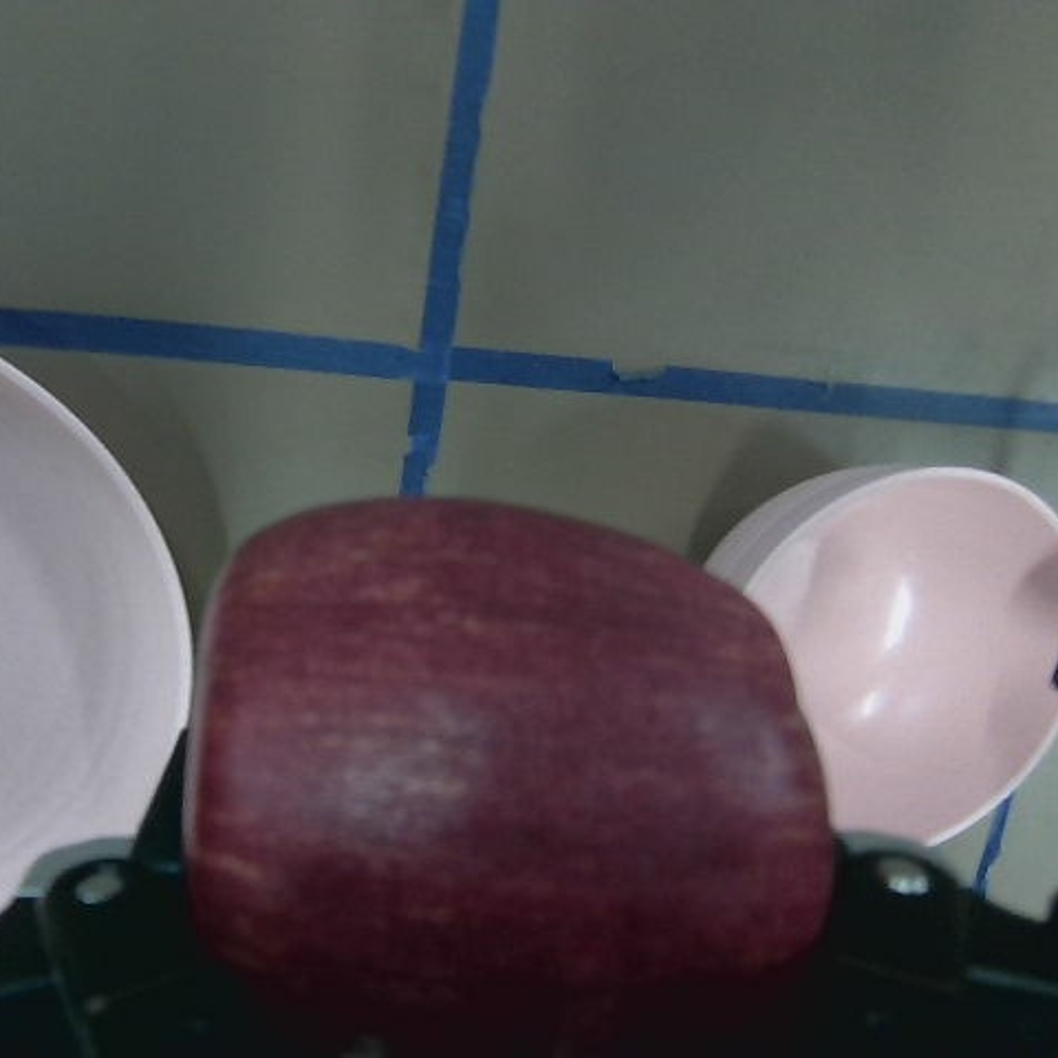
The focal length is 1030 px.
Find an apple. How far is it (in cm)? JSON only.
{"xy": [508, 781], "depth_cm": 10.5}
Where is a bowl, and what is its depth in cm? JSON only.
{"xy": [913, 585], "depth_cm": 33.5}
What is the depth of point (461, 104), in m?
0.274
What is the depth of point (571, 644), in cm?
11.4
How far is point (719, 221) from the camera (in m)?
0.297
